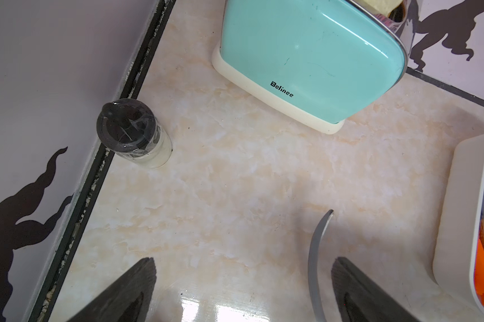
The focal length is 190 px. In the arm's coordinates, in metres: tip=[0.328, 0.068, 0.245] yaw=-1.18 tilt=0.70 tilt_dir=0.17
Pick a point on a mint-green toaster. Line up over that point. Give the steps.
Mint-green toaster: pixel (313, 55)
Going straight down, the gripper lands at: (217, 225)
Offset right in the picture ≈ 0.111 m
Offset up in the picture ≈ 0.204 m
Picture right, in the arm's axes = (cos(yaw), sin(yaw)) = (cos(-1.18), sin(-1.18)) = (0.381, -0.925)
Picture up, in the arm's axes = (-sin(yaw), cos(yaw)) = (0.925, 0.381)
Move = offset right × picture right + offset up × picture up = 0.111 × (0.381, -0.925) + 0.204 × (0.925, 0.381) = (0.231, -0.025) m
Goal = tip + move = (0.328, 0.068) + (0.231, -0.025) = (0.559, 0.043) m
Length of the move = √(0.231² + (-0.025)²) = 0.232 m
Lined up before the move (within 0.02 m)? 0.232 ≥ 0.02, so no
